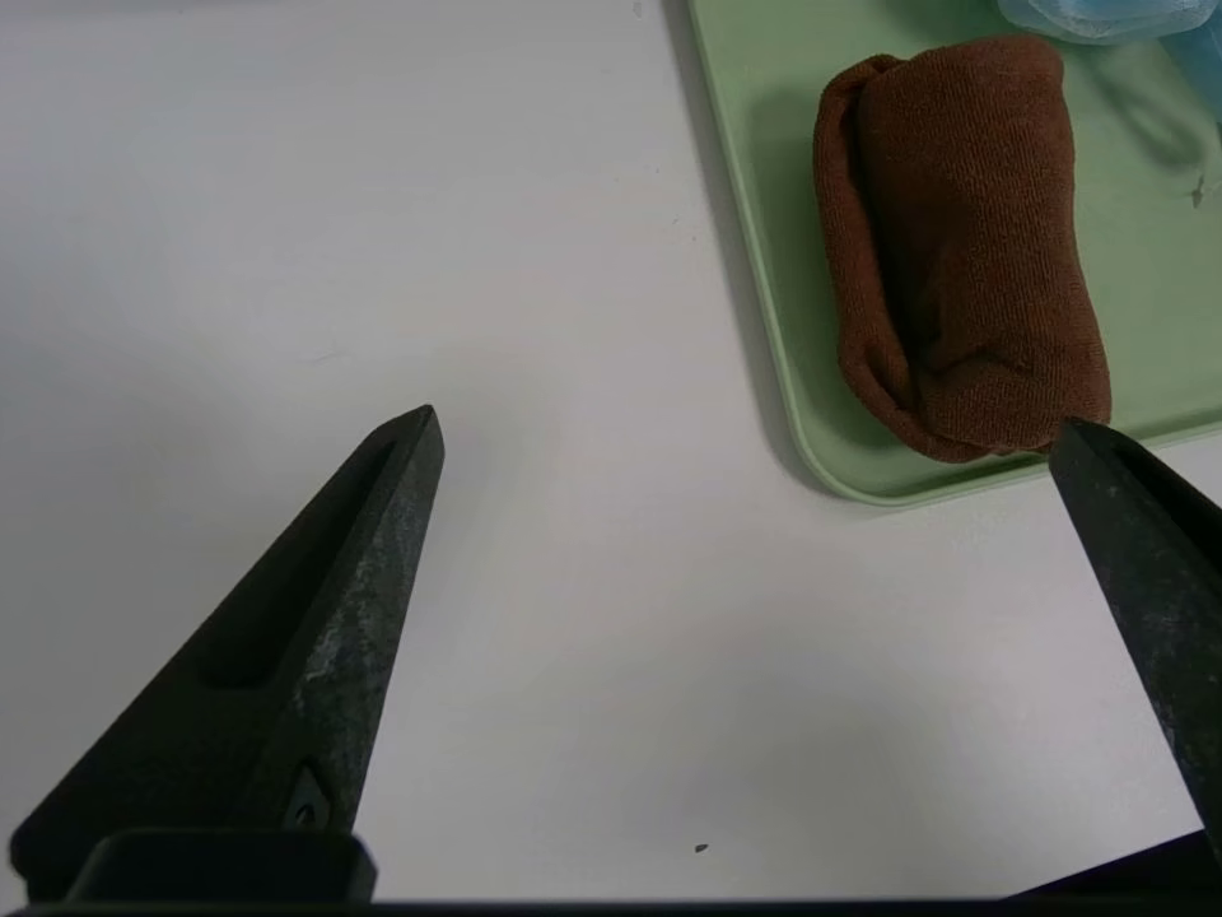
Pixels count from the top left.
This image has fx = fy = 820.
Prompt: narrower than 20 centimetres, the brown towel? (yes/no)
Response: Yes.

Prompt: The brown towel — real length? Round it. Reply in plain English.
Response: Estimated 12 centimetres.

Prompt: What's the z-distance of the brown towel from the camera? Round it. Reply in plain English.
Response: Roughly 25 centimetres from the viewpoint.

